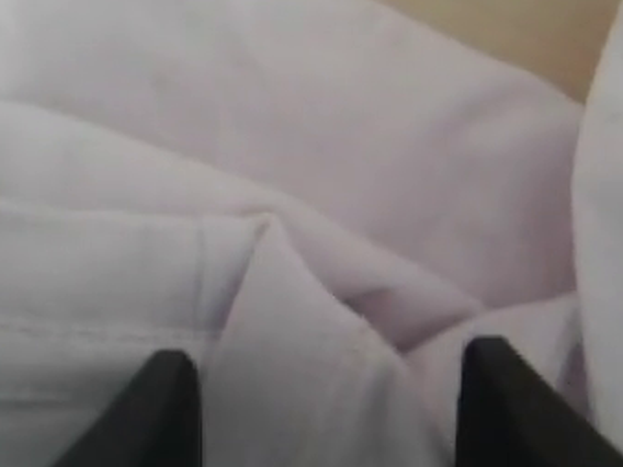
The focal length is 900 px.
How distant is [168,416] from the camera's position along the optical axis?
0.10 m

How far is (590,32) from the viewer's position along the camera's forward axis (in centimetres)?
16.5

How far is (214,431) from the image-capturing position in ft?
0.44

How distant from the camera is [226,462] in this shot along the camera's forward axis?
0.438 ft

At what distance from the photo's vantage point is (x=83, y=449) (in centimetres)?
9.2

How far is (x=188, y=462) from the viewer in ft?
0.35

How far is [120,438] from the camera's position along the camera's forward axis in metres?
0.09
